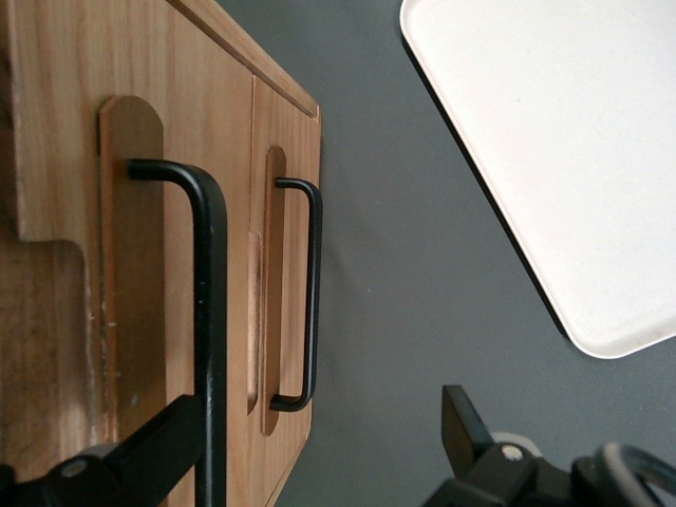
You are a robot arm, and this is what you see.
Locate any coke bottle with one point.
Not visible

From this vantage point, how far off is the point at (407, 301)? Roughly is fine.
0.41 metres

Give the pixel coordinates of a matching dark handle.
(313, 297)

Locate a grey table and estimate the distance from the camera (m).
(423, 265), 0.40 metres

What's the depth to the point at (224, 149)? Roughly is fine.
0.21 metres

